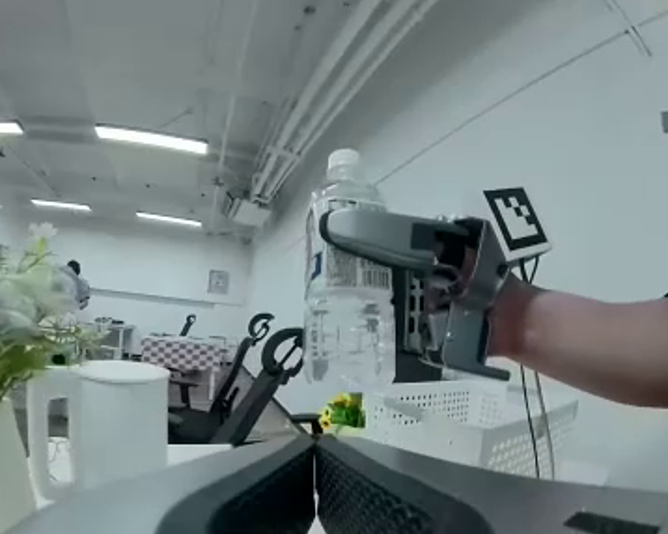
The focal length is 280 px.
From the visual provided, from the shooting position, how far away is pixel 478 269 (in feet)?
0.617

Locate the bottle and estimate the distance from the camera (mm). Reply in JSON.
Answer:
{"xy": [347, 284], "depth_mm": 190}

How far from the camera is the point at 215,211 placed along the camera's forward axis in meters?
4.992

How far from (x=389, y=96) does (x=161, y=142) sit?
2317 millimetres

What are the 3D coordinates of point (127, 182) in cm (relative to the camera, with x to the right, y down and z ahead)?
(-397.9, -176.1, 467.3)

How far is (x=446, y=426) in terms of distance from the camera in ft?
0.993

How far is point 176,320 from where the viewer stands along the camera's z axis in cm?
565.6

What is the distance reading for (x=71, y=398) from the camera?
236mm

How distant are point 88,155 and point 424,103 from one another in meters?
5.168

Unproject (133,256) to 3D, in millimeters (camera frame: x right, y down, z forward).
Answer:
(-4437, -316, 5435)

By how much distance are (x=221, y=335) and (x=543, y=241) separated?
661.5cm

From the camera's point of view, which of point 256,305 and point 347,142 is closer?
point 347,142

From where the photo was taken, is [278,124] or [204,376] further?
[204,376]

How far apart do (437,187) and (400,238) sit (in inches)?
59.60

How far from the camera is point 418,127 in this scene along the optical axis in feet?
5.743

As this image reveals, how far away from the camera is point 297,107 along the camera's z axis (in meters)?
2.169

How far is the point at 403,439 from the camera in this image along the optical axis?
1.207 ft

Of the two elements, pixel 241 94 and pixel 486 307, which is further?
pixel 241 94
